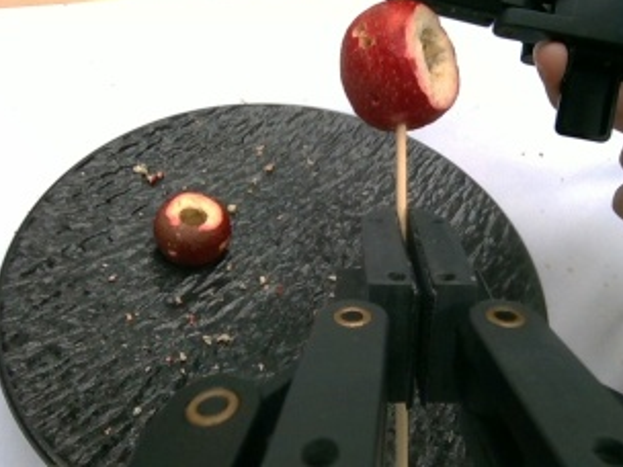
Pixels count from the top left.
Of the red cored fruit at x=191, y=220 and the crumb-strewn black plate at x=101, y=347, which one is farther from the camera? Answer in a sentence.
The red cored fruit is further away.
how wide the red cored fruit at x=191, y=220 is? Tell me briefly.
28 mm, roughly.
